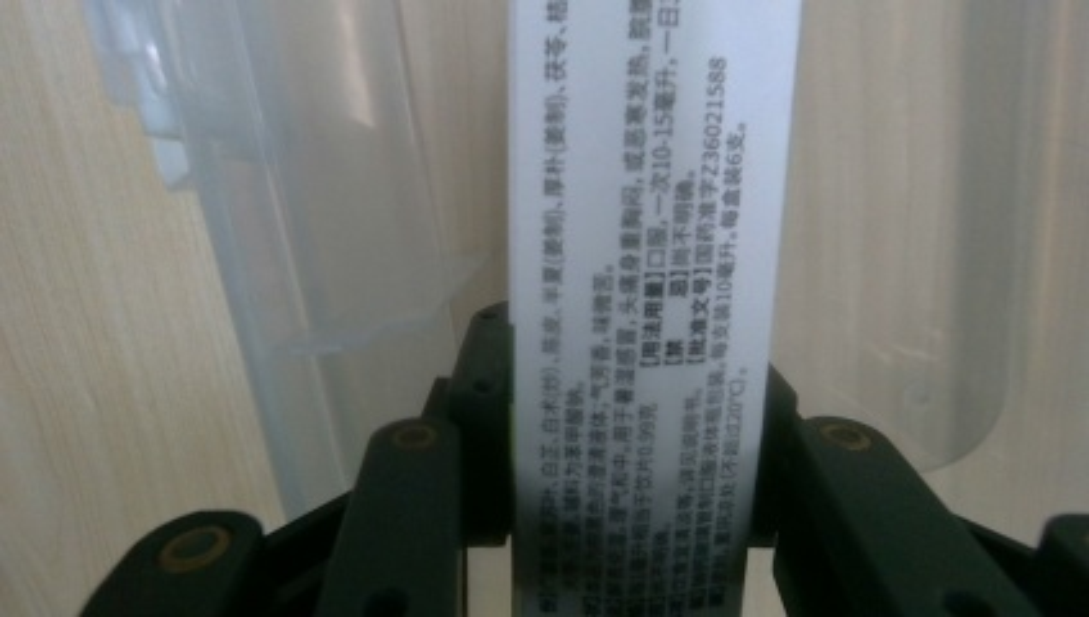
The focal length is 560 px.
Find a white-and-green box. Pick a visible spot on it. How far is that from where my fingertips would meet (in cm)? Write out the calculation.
Where the fingertips would meet: pixel (587, 340), depth ~ 11.2 cm
White-and-green box: pixel (648, 258), depth ~ 6.2 cm
Ahead = object depth - fingertip depth = 6.2 - 11.2 = -5.0 cm
Right of the fingertips ~ 0.3 cm
Down from the fingertips ~ -1.2 cm
Total distance = sqrt(ahead**2 + right**2 + down**2) = sqrt((-5.0)**2 + 0.3**2 + (-1.2)**2) = 5.2 cm
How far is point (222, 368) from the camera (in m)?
0.185
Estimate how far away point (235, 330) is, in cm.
18.2
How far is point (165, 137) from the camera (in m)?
0.167
